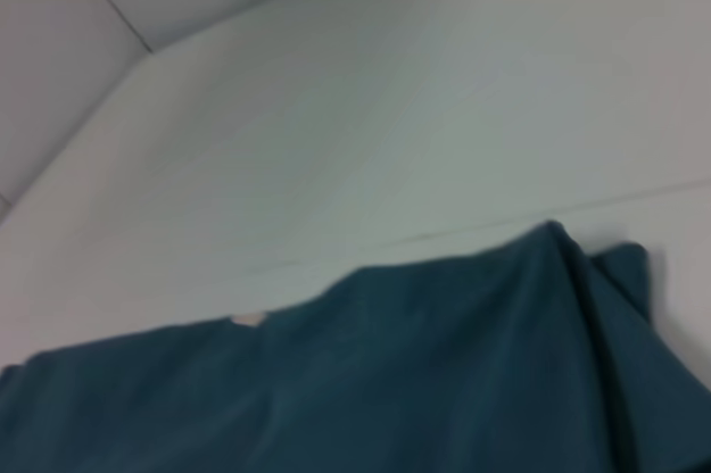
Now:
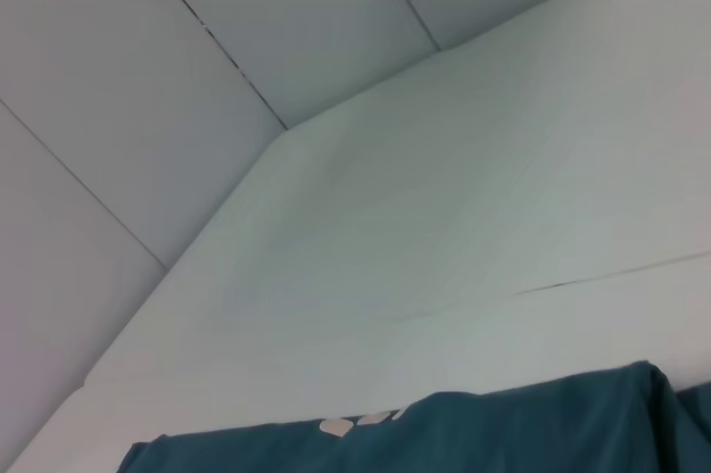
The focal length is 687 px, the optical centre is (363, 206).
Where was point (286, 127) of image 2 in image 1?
[149, 50]
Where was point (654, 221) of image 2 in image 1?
[524, 176]
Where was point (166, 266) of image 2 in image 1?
[10, 202]
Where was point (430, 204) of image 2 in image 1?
[302, 146]
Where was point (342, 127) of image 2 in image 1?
[213, 55]
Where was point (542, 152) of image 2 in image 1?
[417, 96]
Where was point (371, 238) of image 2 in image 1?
[238, 181]
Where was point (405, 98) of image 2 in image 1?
[281, 26]
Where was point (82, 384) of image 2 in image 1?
out of view
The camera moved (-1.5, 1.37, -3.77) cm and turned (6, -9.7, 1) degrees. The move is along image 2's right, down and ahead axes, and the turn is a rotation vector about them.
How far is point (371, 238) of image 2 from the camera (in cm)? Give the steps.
Match in image 1: (238, 181)
Lens distortion: small
Without the rotation = (238, 181) rotated by (-6, 9.7, -1) degrees = (356, 254)
Parallax in y = 254 - 238 = 16 px
Pixels from centre = 254 - 206 = 48 px
Depth = (focal length * move down - pixels from centre * move ahead) / parallax = (687 * 1.37 - 48 * (-3.77)) / 16 = (941.19 - (-180.96)) / 16 = 1122.15 / 16 = 70.1 cm
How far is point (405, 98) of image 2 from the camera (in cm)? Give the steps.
Match in image 1: (281, 26)
Lens distortion: small
Without the rotation = (281, 26) rotated by (-6, 9.7, -1) degrees = (396, 102)
Parallax in x = 396 - 405 = -9 px, too small to triangulate
Depth by eye ~ 99.7 cm
